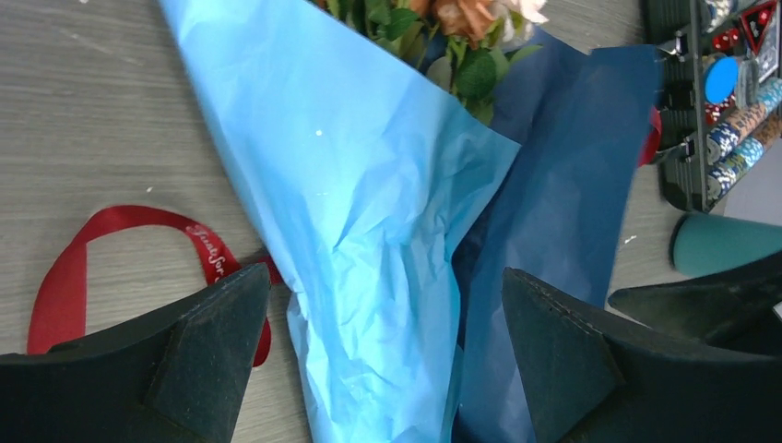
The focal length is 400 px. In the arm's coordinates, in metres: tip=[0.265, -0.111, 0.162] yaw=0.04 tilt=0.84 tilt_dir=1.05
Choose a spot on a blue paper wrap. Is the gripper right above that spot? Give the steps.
Blue paper wrap: pixel (367, 168)
Where the gripper would land: (295, 225)
Gap right in the image: about 0.051 m
Gap up in the image: about 0.032 m
Image right, in the arm's axes = (cos(yaw), sin(yaw)) = (cos(0.04), sin(0.04)) = (0.999, 0.040)
Image up, in the arm's axes = (-sin(yaw), cos(yaw)) = (-0.040, 0.999)
Move = gap right * image right + gap up * image up = 0.051 * (0.999, 0.040) + 0.032 * (-0.040, 0.999) = (0.050, 0.034) m
New position = tip + move = (0.265, -0.111) + (0.050, 0.034) = (0.315, -0.077) m
Length of the move = sqrt(0.050^2 + 0.034^2) = 0.060 m
Lined up (within 0.02 m)? 0.060 >= 0.02, so no
